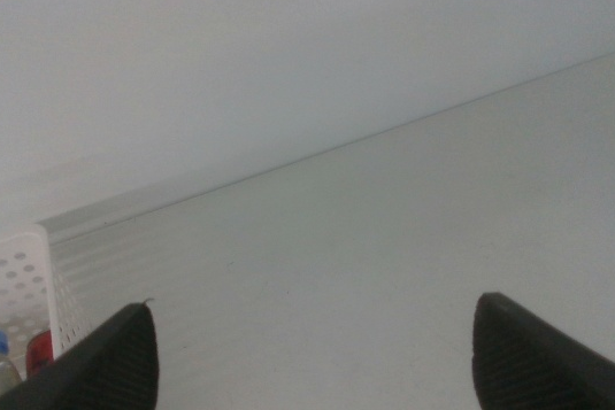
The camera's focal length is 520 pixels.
find the forward offset of the red can near 39,352 from the fingertips along the tool axis
Use cm. Just the number.
Answer: 29.6
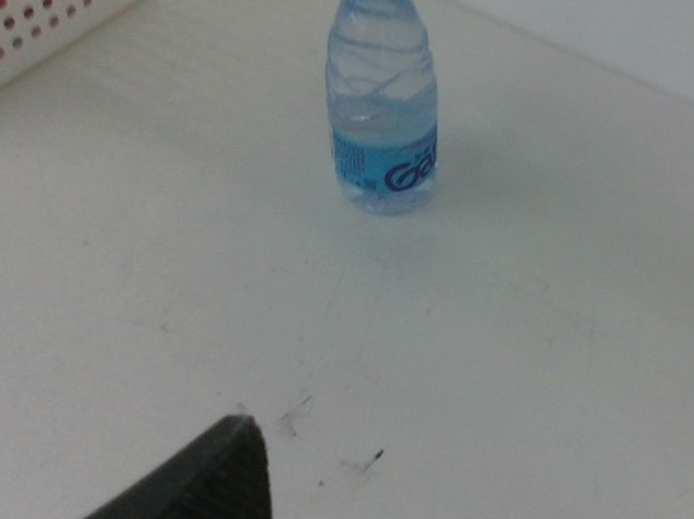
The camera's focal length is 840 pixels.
find the forward offset of the bottle from the fingertips along the tool axis
Use cm. Just the number.
Answer: 36.5
